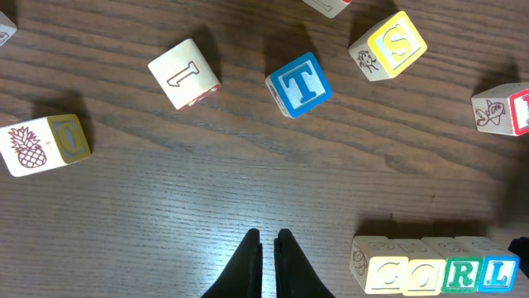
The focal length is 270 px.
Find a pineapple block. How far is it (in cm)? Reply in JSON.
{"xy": [45, 145], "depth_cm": 15.3}
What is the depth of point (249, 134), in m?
0.194
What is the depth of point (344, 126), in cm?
20.0
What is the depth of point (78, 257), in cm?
19.8
